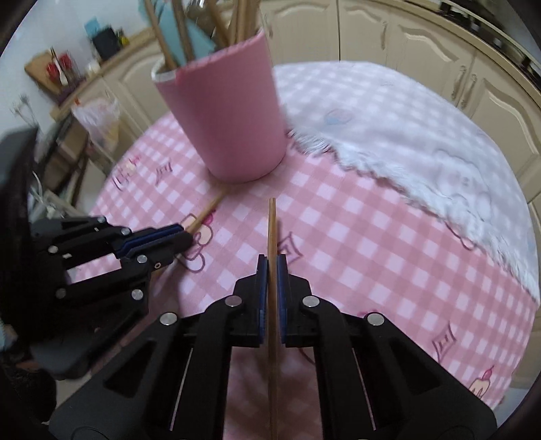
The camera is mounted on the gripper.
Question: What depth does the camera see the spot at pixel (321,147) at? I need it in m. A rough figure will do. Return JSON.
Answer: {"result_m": 0.18}

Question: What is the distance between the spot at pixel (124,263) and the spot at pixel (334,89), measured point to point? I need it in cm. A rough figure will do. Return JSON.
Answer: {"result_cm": 27}

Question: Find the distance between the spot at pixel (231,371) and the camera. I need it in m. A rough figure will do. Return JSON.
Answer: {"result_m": 0.11}

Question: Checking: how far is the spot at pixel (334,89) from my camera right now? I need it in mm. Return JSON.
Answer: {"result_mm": 216}

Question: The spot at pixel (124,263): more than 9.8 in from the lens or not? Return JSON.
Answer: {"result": false}

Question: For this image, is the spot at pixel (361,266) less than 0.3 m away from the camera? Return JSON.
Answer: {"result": true}

